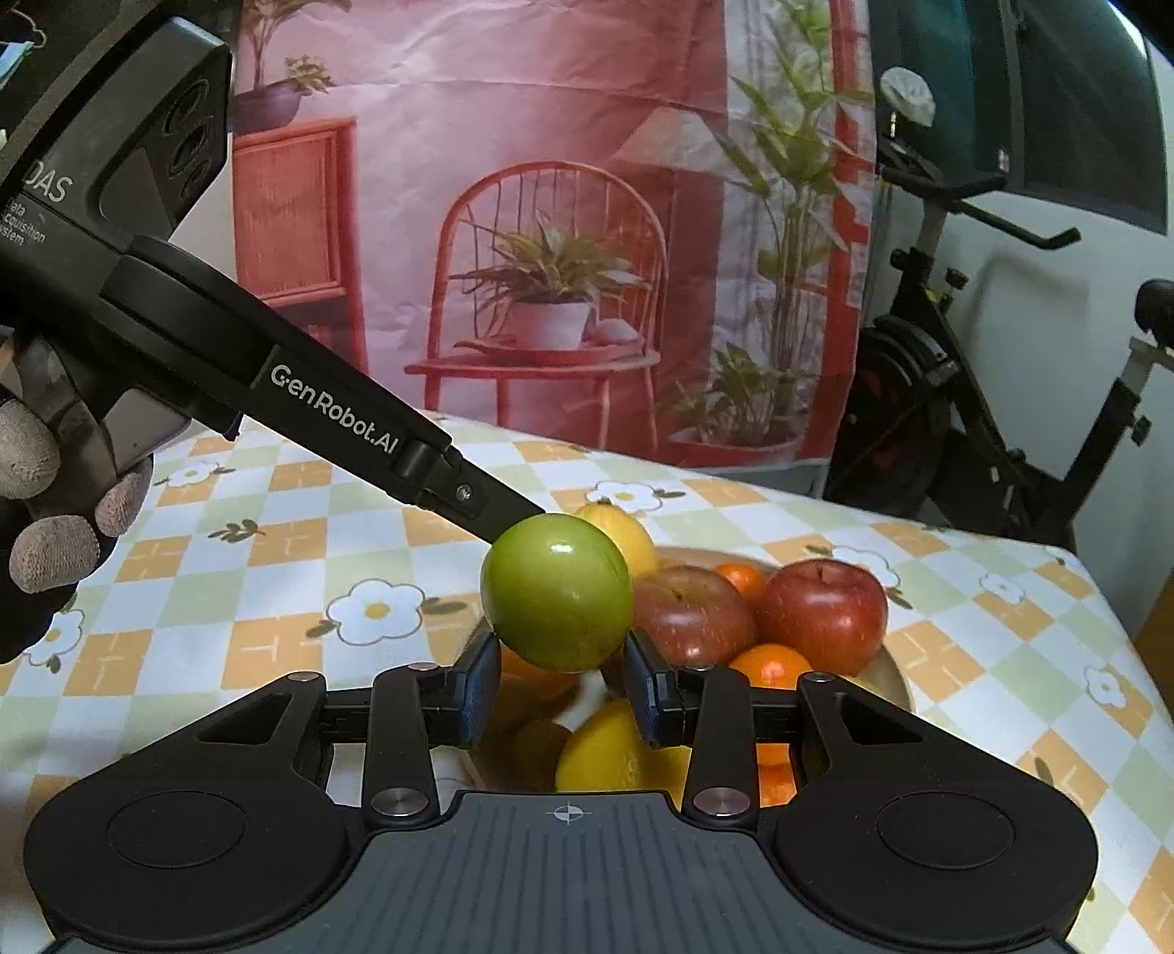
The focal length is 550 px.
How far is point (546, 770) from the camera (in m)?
0.192
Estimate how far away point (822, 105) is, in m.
0.785
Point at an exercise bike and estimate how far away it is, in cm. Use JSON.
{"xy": [902, 455], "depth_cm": 107.8}
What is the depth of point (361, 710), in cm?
8.5
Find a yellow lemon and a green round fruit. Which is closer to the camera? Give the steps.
Yellow lemon: pixel (642, 555), depth ≈ 24.0 cm
Green round fruit: pixel (556, 581), depth ≈ 12.3 cm
Comparison: 12.3 < 24.0
Closer to the camera: green round fruit
